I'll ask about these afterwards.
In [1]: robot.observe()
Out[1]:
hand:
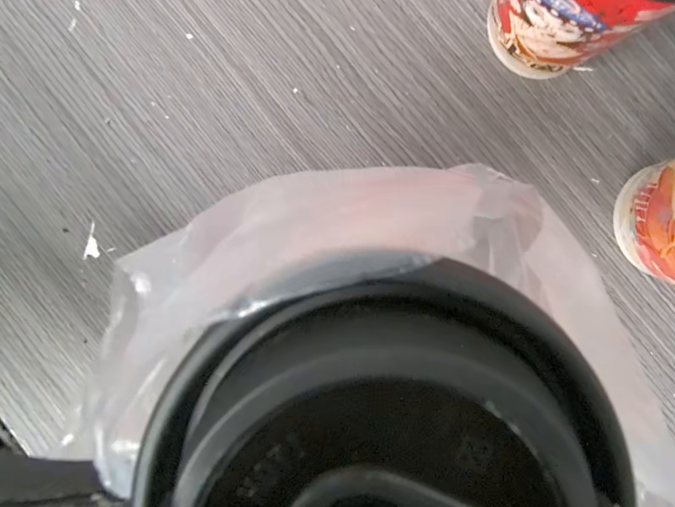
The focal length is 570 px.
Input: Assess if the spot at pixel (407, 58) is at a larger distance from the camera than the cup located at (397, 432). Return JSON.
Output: {"value": true}
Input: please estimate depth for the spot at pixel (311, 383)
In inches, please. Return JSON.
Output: {"value_in": 3.3}
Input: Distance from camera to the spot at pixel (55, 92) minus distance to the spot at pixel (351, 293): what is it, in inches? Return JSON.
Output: {"value_in": 9.7}
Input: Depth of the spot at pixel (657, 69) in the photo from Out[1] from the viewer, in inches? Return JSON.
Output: {"value_in": 11.5}
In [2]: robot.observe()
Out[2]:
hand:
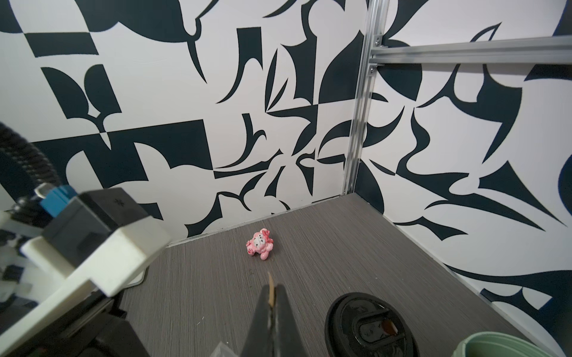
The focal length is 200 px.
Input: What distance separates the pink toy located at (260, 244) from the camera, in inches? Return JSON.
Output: {"value_in": 19.3}
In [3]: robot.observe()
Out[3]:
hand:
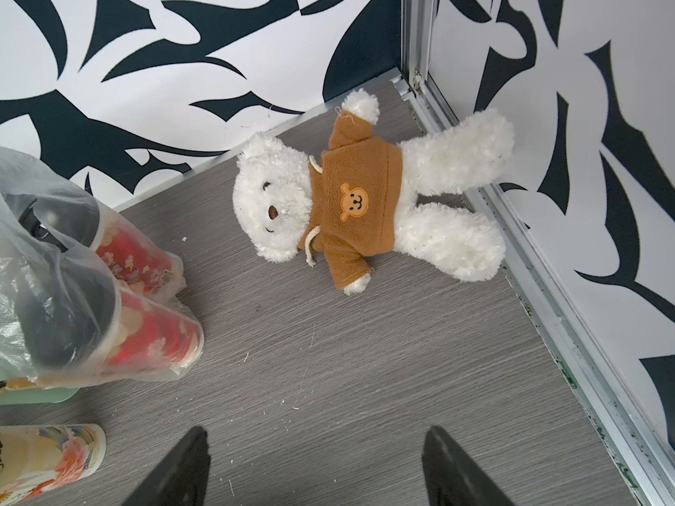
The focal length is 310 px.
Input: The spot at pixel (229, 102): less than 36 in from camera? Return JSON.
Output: {"value": true}
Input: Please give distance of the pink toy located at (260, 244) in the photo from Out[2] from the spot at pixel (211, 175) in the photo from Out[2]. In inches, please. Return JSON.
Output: {"value_in": 9.1}
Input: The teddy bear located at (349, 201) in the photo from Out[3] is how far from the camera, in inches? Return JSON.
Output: {"value_in": 14.0}
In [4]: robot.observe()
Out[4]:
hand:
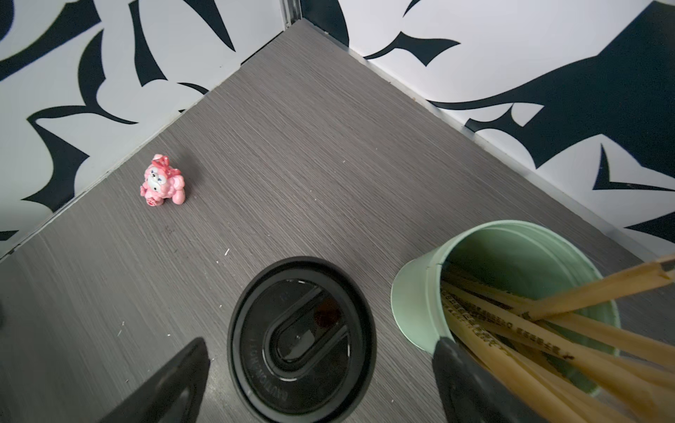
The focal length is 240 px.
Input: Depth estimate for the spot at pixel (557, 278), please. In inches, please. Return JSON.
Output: {"value_in": 6.8}
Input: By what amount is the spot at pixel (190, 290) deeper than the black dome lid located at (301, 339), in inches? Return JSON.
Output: {"value_in": 7.5}
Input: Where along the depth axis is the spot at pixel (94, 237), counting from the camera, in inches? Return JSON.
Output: {"value_in": 14.1}
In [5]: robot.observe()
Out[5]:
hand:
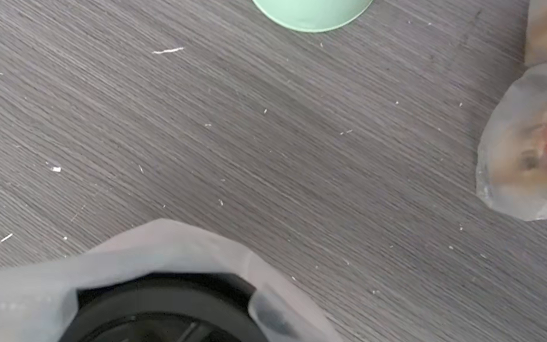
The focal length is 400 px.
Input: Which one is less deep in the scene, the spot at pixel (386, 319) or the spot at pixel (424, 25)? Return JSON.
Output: {"value": "spot at pixel (386, 319)"}
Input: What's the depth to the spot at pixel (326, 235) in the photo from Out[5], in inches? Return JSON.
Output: {"value_in": 11.2}
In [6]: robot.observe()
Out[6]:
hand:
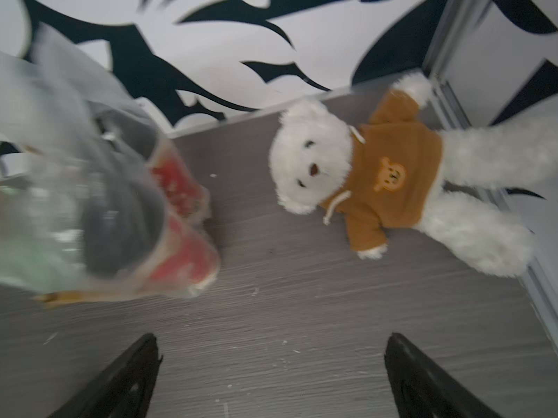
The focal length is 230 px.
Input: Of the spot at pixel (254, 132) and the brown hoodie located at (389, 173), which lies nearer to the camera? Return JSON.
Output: {"value": "brown hoodie located at (389, 173)"}
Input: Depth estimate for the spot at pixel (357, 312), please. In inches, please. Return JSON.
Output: {"value_in": 12.3}
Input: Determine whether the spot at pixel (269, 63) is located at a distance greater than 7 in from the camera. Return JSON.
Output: {"value": true}
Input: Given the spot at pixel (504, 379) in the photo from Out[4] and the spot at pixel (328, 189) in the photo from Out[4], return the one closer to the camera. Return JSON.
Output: {"value": "spot at pixel (504, 379) in the photo from Out[4]"}
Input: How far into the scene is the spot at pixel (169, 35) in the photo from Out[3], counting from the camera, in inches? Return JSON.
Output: {"value_in": 15.2}
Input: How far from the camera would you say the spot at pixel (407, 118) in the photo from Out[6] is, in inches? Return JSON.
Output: {"value_in": 11.7}
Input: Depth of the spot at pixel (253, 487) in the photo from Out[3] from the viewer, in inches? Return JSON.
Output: {"value_in": 13.5}
